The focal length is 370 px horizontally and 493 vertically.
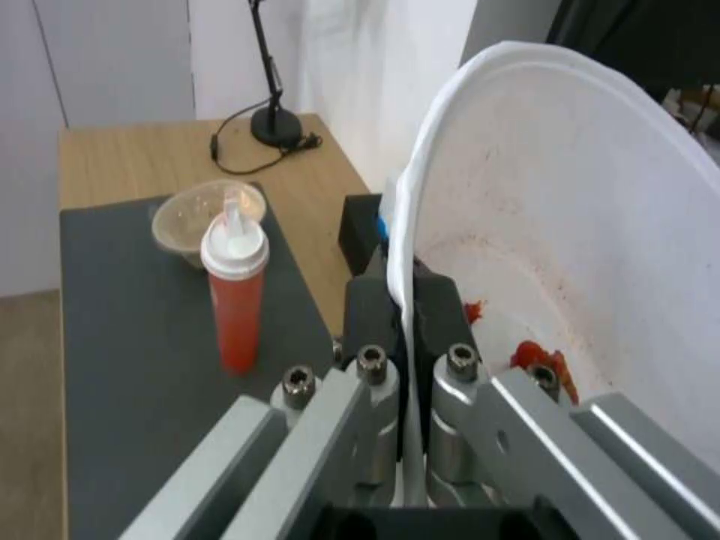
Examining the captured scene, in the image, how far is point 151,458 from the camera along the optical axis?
49.3 centimetres

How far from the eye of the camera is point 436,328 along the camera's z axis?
3.93 inches

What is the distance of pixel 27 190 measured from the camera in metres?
1.268

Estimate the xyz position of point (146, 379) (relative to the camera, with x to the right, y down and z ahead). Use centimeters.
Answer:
(-32.8, 12.7, 55.4)

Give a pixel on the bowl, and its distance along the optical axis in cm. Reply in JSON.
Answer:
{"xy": [584, 226], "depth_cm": 20.1}

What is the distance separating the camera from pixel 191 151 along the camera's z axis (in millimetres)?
903

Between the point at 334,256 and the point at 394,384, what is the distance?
72.2 cm

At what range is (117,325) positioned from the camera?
595mm

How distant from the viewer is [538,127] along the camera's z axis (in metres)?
0.183

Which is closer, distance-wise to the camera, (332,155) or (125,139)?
(125,139)

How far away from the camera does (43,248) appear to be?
1400mm

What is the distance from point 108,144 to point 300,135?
1.536 ft

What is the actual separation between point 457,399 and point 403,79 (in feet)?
2.706

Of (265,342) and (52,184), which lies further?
(52,184)

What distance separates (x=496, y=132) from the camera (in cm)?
18.0

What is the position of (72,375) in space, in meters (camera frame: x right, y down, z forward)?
(-0.429, 0.118, 0.536)

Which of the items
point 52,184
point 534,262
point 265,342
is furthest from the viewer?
point 52,184

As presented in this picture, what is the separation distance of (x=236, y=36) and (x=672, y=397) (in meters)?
1.415
